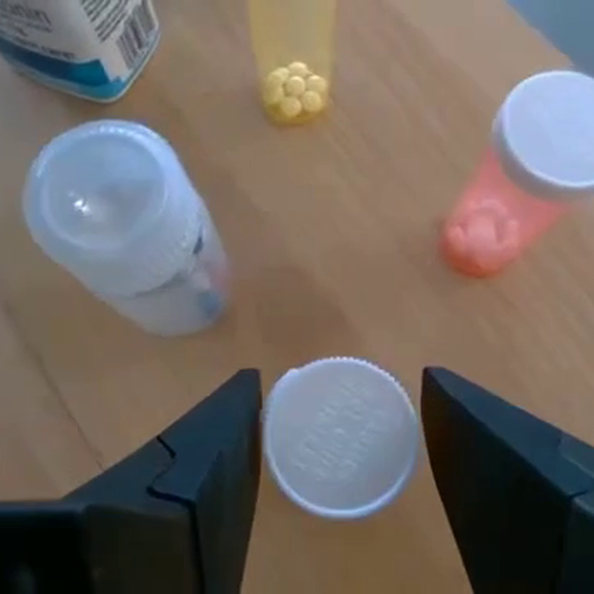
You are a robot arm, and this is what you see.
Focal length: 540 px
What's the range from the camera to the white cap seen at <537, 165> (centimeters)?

10.1 centimeters

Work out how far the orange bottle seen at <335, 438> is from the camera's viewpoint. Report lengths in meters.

0.088 meters

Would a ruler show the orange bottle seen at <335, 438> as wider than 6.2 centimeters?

no

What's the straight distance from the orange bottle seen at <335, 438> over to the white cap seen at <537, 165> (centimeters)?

6.4 centimeters

